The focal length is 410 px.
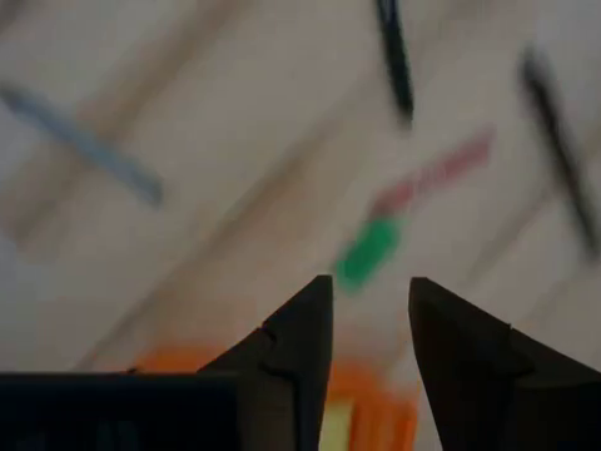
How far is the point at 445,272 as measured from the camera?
0.829ft

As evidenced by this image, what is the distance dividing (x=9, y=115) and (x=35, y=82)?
2.1cm

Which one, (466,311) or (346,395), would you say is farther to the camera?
(346,395)

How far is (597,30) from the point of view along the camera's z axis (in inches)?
9.60

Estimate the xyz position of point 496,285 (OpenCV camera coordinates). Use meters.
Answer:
(0.131, 0.040, 0.258)

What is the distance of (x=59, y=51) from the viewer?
0.21 metres

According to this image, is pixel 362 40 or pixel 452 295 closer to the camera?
pixel 452 295

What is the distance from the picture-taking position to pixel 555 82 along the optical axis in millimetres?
245

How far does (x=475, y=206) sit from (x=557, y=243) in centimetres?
6.9

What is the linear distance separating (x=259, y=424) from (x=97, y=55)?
0.739ft

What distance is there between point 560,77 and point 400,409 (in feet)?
0.79

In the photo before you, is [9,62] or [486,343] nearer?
[486,343]

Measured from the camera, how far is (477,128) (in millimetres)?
243

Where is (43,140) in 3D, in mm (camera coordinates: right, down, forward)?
(-129, -43, 217)

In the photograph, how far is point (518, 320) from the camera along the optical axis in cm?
26.4

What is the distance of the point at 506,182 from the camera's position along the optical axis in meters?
0.25

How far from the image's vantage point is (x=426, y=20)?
0.759 ft

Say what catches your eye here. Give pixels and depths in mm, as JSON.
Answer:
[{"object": "eraser", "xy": [367, 251], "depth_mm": 244}]
